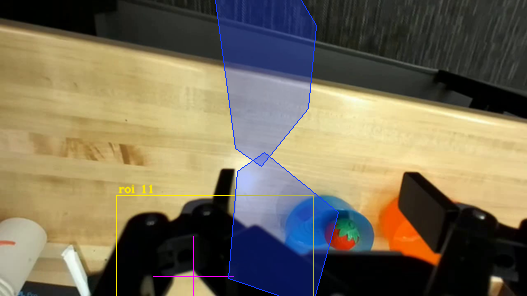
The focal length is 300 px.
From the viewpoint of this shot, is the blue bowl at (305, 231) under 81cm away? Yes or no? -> yes
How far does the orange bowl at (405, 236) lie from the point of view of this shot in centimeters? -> 45.2cm, roughly.
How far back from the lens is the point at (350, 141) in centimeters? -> 37.2cm or so.
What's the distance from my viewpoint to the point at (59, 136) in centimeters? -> The camera is 32.6cm from the point at (59, 136).
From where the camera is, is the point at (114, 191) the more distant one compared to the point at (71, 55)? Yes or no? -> yes
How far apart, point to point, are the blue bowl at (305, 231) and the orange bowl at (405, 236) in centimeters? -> Best guess: 15.8cm.
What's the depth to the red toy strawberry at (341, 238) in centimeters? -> Roughly 39.0cm.
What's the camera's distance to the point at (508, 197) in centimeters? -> It's about 44.9cm away.
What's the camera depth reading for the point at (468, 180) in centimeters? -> Close to 42.5cm.
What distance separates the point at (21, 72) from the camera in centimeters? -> Close to 29.5cm.
